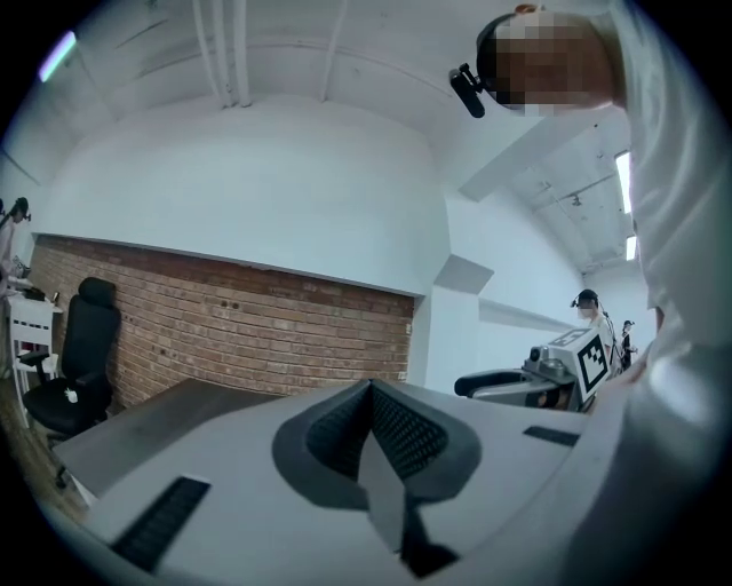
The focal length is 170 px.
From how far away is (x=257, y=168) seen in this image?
82.9 cm

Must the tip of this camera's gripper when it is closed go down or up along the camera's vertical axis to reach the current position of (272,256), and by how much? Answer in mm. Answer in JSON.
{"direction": "up", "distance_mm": 238}

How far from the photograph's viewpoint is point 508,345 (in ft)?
4.564

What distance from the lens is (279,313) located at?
892 millimetres

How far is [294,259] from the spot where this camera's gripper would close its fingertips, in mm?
837

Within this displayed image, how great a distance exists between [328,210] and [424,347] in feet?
3.183

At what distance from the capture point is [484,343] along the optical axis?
1.283 m

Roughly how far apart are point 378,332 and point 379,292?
25.1 cm

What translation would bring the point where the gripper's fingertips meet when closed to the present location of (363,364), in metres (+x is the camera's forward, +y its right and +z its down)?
(0.877, -0.024, 0.370)

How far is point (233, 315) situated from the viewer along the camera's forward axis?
0.812 m

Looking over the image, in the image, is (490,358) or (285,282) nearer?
(285,282)

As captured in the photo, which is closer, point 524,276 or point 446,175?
point 446,175

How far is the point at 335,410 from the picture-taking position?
0.248 ft

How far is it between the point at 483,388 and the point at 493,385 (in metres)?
0.059

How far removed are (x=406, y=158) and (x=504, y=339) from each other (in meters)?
1.871

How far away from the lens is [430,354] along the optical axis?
35.86 inches

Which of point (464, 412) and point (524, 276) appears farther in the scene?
point (524, 276)

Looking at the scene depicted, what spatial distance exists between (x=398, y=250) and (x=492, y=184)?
0.793m

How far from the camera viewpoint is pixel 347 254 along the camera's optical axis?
36.04 inches

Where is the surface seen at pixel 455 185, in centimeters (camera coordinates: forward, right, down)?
(101.2, 62.7, -75.2)

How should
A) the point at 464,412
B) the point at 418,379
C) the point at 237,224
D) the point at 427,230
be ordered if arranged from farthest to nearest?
the point at 427,230, the point at 418,379, the point at 237,224, the point at 464,412

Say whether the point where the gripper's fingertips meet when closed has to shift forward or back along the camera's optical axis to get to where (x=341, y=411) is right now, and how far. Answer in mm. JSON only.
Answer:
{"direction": "back", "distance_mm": 30}

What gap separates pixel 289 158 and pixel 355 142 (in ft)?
1.727

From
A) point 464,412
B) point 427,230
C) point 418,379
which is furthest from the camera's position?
point 427,230

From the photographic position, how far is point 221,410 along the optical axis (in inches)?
19.91

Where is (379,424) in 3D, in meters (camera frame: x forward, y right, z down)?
(0.094, 0.008, 0.083)

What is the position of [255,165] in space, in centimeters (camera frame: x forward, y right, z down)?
(82.7, -69.1, -80.6)
